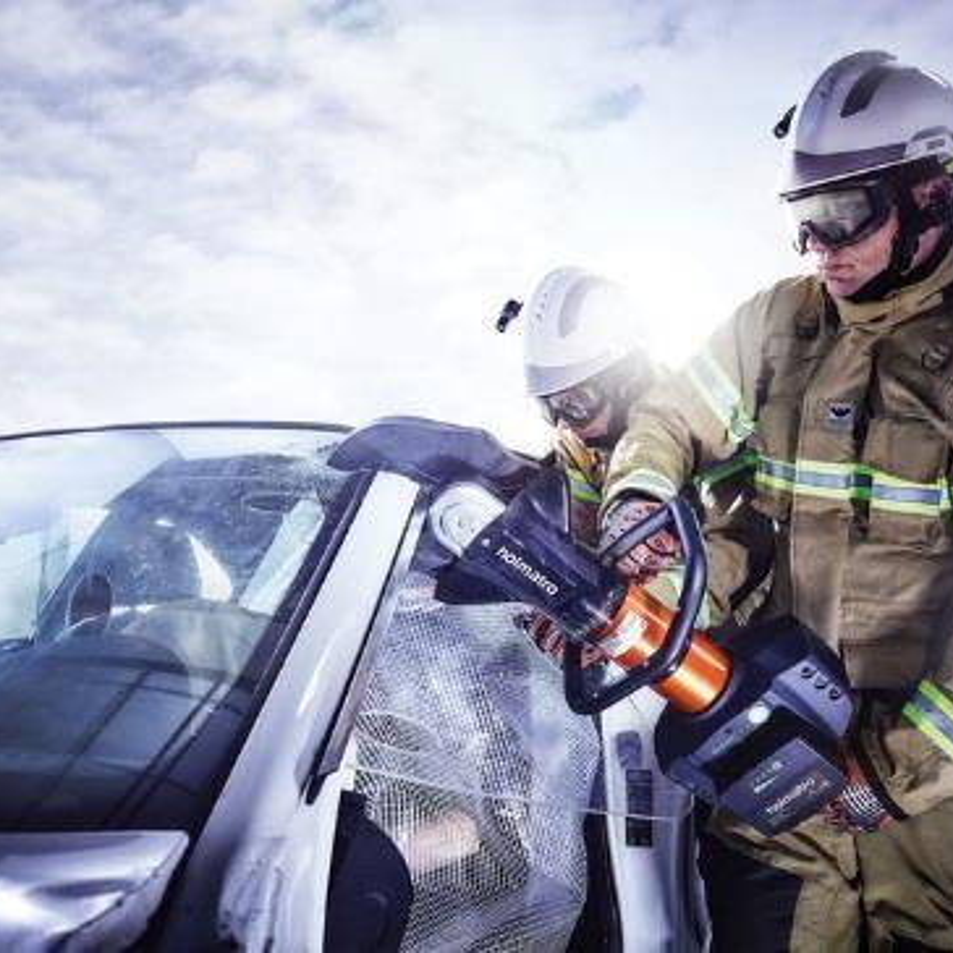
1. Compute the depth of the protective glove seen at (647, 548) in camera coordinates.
60.6 inches.
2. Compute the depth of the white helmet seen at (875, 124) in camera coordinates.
65.5 inches.
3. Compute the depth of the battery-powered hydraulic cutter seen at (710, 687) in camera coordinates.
51.9 inches.
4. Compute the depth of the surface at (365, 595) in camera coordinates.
50.9 inches.
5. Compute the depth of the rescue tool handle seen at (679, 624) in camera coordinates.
47.0 inches.
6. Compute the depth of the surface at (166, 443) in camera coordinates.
67.8 inches.
